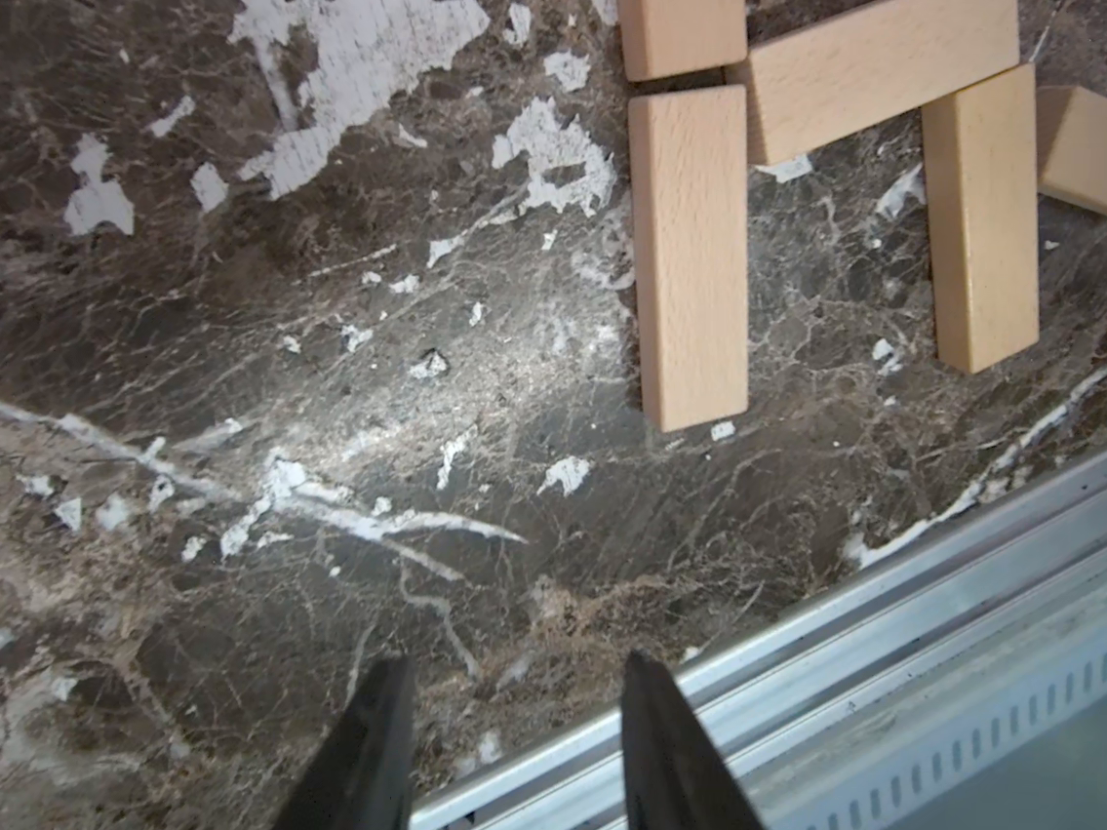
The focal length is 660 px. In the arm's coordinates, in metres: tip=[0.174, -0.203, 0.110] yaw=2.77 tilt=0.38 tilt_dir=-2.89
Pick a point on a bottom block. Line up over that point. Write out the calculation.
Bottom block: pixel (687, 126)
Going straight down, the gripper lands at: (413, 429)
Gap right in the image ≈ 0.072 m
Gap up in the image ≈ 0.077 m
Image right, in the arm's axes = (cos(yaw), sin(yaw)) = (cos(2.77), sin(2.77)) = (-0.932, 0.363)
Image up, in the arm's axes = (-sin(yaw), cos(yaw)) = (-0.363, -0.932)
Move = gap right · image right + gap up · image up = 0.072 · (-0.932, 0.363) + 0.077 · (-0.363, -0.932) = (-0.095, -0.046) m
New position = tip + move = (0.174, -0.203) + (-0.095, -0.046) = (0.079, -0.249) m
Distance to move = √((-0.095)² + (-0.046)²) = 0.106 m
Lined up already (within 0.02 m)? 0.106 ≥ 0.02, so no
